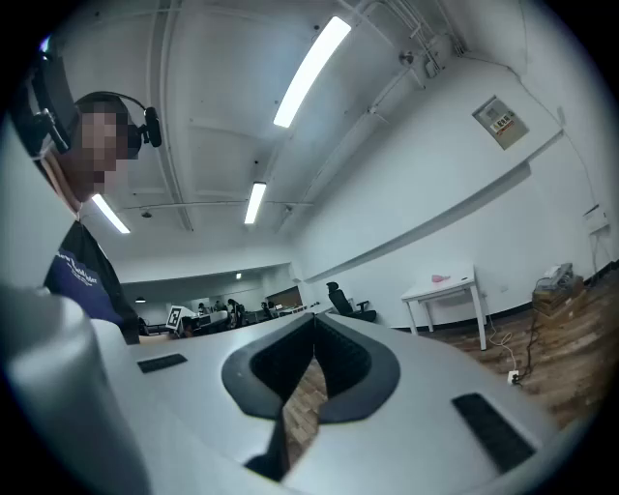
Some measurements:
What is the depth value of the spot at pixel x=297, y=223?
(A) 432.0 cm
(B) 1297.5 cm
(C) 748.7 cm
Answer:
(A)
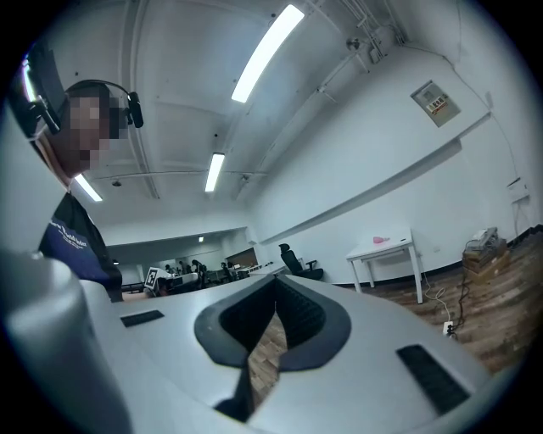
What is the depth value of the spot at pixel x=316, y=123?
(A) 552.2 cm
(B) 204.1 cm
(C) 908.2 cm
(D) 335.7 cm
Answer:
(B)
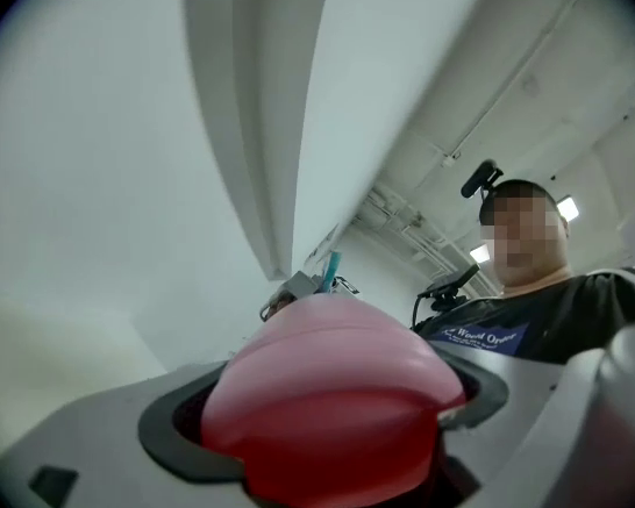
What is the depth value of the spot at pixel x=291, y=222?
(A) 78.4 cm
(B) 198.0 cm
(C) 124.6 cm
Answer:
(A)
